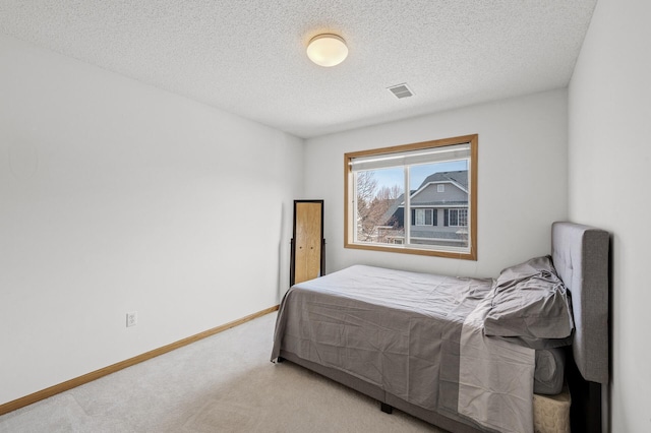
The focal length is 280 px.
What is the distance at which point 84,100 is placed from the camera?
7.36 feet

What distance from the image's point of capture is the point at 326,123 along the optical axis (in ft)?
12.0

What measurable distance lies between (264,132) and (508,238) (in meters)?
3.08

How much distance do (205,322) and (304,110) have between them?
8.48 feet

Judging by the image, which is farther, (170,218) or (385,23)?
(170,218)

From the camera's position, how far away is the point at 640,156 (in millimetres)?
1013

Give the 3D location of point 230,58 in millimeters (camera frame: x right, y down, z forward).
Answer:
(-722, -1201, 2156)

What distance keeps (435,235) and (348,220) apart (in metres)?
1.17

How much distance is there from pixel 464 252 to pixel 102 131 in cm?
360

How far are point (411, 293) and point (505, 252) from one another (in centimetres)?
119

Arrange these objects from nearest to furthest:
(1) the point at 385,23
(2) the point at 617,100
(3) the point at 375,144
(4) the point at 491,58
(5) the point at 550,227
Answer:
(2) the point at 617,100, (1) the point at 385,23, (4) the point at 491,58, (5) the point at 550,227, (3) the point at 375,144

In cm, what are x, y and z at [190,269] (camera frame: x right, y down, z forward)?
(-140, 56, 296)

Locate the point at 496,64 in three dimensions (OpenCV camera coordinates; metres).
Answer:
(1.33, -1.18, 2.21)

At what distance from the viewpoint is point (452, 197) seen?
3.25 m

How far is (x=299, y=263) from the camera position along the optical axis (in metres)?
3.87

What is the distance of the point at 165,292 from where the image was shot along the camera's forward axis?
2.76m

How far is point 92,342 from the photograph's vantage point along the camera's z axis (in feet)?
7.42

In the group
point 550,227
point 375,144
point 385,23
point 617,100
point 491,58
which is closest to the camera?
point 617,100

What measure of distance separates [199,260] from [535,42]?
3.41m

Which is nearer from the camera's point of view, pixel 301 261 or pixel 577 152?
pixel 577 152

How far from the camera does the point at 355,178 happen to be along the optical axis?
4.02 meters

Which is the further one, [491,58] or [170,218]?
[170,218]

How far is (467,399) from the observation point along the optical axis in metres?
1.61
